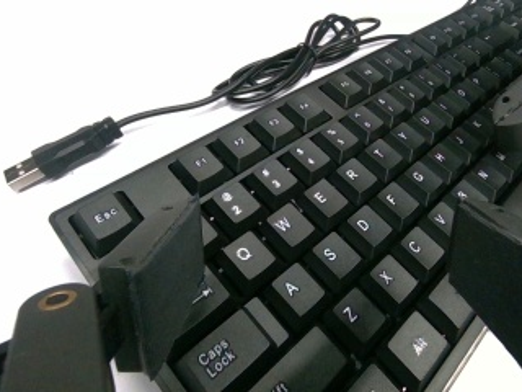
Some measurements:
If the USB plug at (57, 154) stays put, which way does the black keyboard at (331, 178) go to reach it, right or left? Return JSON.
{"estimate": "left"}
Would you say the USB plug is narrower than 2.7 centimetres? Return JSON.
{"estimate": true}
